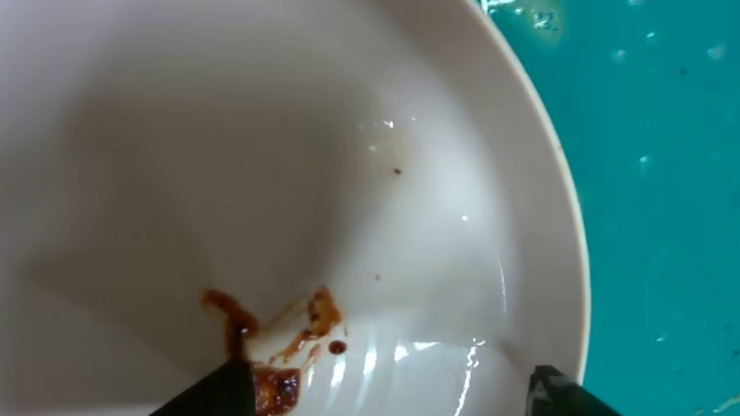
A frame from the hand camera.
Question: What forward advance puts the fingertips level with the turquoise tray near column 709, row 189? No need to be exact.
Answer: Looks like 3 cm.

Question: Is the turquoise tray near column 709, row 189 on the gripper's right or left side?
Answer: I'm going with right.

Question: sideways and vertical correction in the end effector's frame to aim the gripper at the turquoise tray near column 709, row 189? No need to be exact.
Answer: The gripper should go 8 cm to the right and 3 cm up.

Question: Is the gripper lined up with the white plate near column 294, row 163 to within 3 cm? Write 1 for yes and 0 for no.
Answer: 0

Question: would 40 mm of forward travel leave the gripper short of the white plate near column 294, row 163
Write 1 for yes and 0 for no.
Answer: 0

